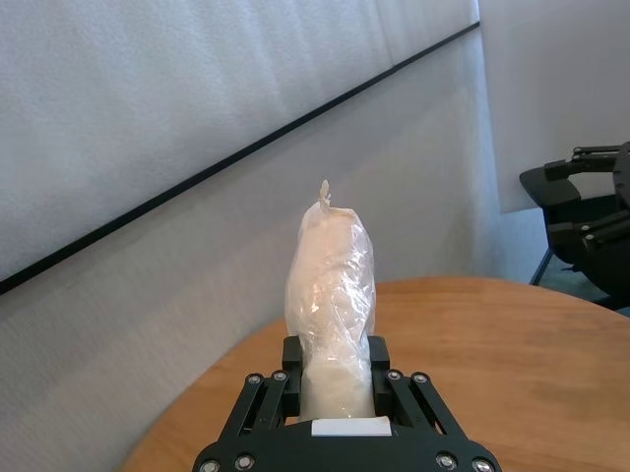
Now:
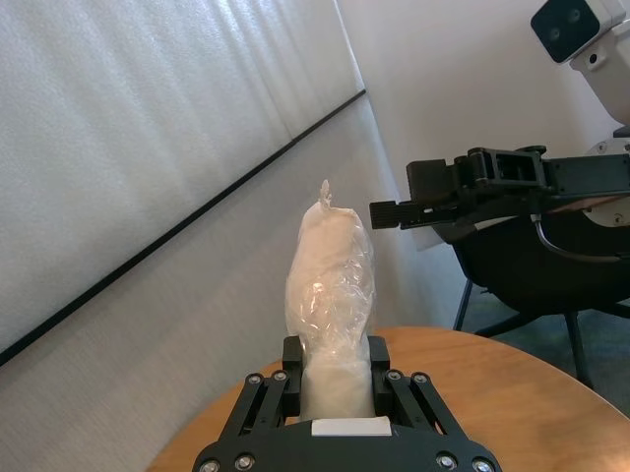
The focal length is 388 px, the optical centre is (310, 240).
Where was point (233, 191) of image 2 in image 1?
[326, 111]
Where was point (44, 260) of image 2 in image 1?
[141, 146]
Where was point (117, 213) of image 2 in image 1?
[212, 112]
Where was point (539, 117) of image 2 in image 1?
out of view
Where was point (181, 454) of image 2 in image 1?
[244, 360]
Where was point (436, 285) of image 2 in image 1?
[510, 254]
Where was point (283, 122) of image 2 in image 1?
[387, 45]
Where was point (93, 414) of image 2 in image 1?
[169, 305]
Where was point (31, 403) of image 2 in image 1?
[119, 282]
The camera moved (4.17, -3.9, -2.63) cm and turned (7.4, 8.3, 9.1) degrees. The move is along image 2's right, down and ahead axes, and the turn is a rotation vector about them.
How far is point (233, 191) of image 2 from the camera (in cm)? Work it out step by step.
In image 1: (326, 111)
Lens distortion: small
Without the rotation = (326, 111) rotated by (-7.4, -8.3, -9.1) degrees = (254, 167)
Shift in y = 167 - 191 = -24 px
Pixels from centre = 167 - 240 = -73 px
Depth = (focal length * move down - pixels from centre * move ahead) / shift = (388 * (-3.9) - (-73) * (-2.63)) / (-24) = (-1513.2 - 191.99) / (-24) = -1705.19 / (-24) = 71.0 cm
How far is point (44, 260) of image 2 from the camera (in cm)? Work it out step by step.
In image 1: (141, 146)
Lens distortion: small
Without the rotation = (141, 146) rotated by (-7.4, -8.3, -9.1) degrees = (63, 226)
Shift in y = 226 - 260 = -34 px
Pixels from centre = 226 - 240 = -14 px
Depth = (focal length * move down - pixels from centre * move ahead) / shift = (388 * (-3.9) - (-14) * (-2.63)) / (-34) = (-1513.2 - 36.82) / (-34) = -1550.02 / (-34) = 45.6 cm
